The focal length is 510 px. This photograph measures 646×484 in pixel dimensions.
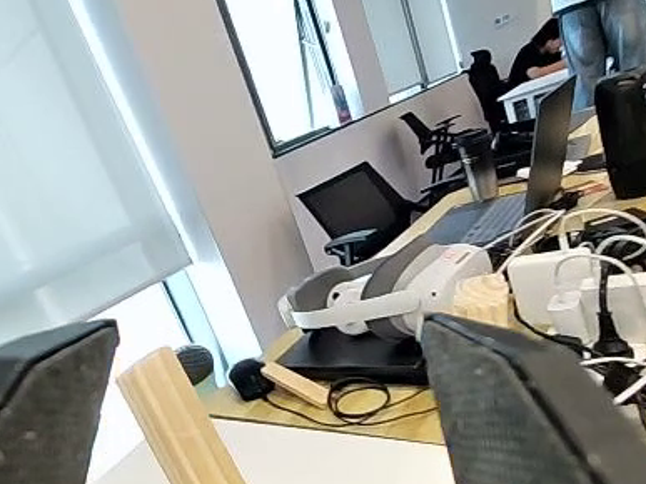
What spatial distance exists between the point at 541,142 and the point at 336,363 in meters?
0.566

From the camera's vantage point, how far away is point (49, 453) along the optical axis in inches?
2.62

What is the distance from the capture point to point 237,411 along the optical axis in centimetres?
68.0

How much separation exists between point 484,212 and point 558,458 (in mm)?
1195

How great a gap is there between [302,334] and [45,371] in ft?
2.463

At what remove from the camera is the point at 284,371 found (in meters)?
0.686

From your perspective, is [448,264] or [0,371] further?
[448,264]

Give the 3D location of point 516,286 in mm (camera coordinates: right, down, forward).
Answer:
(213, 51, 587)

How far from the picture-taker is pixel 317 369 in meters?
0.682

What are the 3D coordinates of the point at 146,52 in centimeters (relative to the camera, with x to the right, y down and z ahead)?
(-56.6, -60.1, 163.5)

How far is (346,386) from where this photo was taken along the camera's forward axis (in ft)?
2.113

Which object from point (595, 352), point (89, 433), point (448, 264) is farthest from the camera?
point (448, 264)

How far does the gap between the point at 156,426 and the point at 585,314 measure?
431 millimetres

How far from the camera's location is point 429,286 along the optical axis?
0.608 metres

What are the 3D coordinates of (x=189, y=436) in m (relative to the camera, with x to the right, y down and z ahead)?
(-0.070, 0.103, 0.253)

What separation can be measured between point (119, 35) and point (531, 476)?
71.48 inches

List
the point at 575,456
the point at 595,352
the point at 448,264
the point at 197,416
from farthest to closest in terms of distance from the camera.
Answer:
1. the point at 448,264
2. the point at 595,352
3. the point at 197,416
4. the point at 575,456

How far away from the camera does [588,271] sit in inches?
21.26

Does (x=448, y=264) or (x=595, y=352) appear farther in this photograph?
(x=448, y=264)

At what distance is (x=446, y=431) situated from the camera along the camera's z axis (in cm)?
9.4

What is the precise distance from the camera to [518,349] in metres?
0.077

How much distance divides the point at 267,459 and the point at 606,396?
1.739 feet

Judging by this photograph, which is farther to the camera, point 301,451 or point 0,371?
point 301,451
